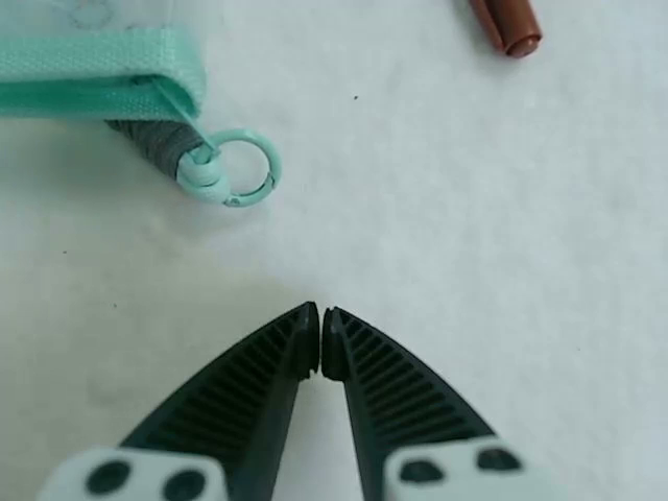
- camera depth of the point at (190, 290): 14.2 centimetres.
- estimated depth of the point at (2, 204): 14.6 centimetres.
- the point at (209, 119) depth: 14.9 centimetres.
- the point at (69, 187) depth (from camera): 14.7 centimetres.
